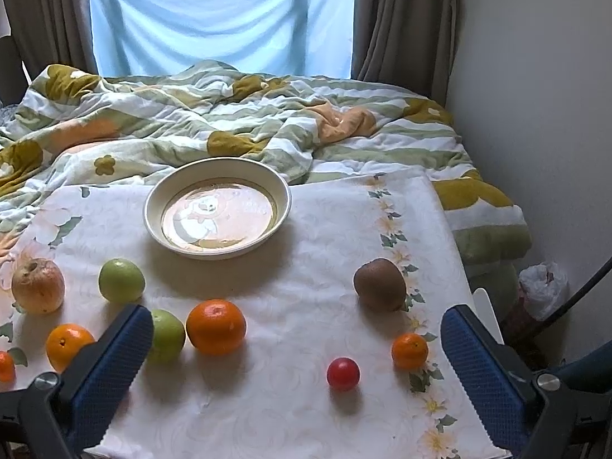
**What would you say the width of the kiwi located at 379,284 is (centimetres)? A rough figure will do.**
In reality, the kiwi located at 379,284 is 5 cm wide.

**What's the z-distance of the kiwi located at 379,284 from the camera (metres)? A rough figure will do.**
The distance between the lens and the kiwi located at 379,284 is 0.35 m.

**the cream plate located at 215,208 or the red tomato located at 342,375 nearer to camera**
Weighing the cream plate located at 215,208 against the red tomato located at 342,375 for camera distance, the nearer is the red tomato.

